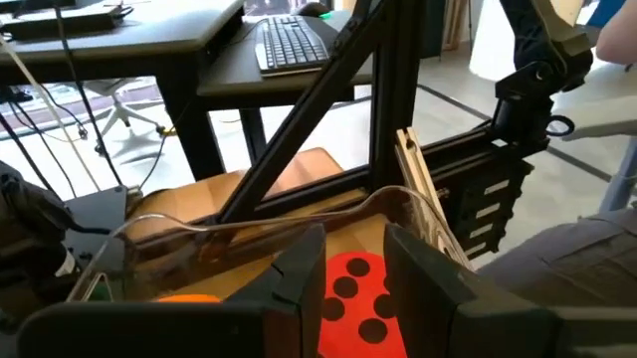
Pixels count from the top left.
Input: Moving forward 3 centimetres along where it's aimed, does the hand stay short of the red die?
Output: Yes.
Input: For a straight-on approach to the red die, what lateral and vertical repositioning does the gripper need first in cm? No need to be exact. Say it as you would aloud.
Output: Right: one centimetre, then down: ten centimetres.
